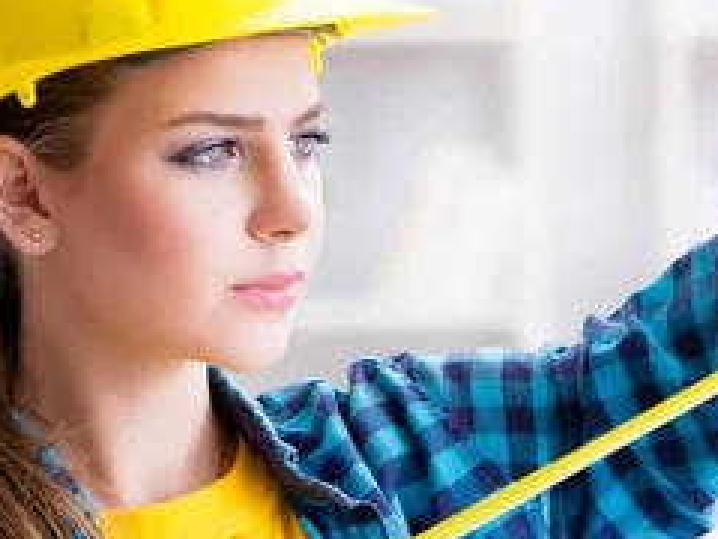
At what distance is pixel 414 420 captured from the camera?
1.47 metres

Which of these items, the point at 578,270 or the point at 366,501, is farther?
the point at 578,270

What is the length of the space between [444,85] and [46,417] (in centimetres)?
239

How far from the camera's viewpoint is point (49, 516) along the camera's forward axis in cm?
138

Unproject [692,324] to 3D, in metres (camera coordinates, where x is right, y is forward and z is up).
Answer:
(0.19, 1.40, -0.03)

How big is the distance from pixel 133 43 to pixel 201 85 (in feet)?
0.16

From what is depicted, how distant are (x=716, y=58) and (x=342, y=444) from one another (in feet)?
7.96

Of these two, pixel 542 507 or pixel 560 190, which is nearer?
pixel 542 507

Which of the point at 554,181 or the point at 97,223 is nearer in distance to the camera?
the point at 97,223

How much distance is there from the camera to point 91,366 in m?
1.46

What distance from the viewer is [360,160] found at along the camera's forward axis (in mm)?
3803

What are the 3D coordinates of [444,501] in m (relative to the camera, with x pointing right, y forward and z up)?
(0.05, 1.44, -0.14)

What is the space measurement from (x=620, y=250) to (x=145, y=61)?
2477 mm

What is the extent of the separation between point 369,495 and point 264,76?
0.25 meters

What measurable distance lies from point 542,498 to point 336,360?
7.62ft

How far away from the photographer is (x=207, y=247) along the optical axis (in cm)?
134

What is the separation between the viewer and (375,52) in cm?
379

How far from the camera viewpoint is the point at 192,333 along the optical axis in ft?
4.45

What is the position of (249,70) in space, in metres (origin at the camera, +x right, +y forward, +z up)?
(-0.06, 1.37, 0.11)

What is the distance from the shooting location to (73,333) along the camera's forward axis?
1470 mm

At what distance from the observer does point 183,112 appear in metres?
1.36
